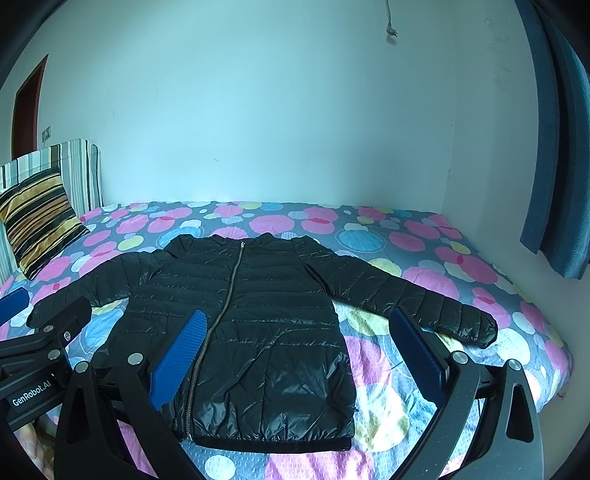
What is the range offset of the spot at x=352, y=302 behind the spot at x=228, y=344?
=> 136 mm
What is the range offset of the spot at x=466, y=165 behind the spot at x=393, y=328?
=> 672 mm
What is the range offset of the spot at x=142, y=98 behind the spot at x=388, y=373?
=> 428 mm
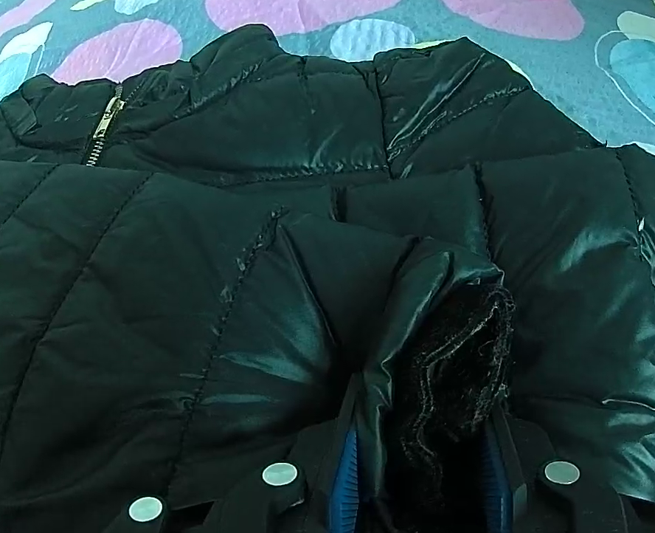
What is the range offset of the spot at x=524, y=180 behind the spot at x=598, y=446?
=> 41 mm
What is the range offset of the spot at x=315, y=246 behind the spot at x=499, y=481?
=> 45 mm
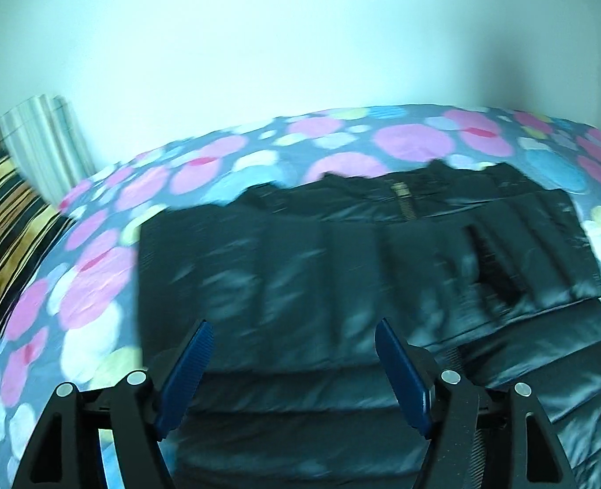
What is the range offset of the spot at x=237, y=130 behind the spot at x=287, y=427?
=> 499 mm
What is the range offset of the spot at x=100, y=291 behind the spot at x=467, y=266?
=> 132 mm
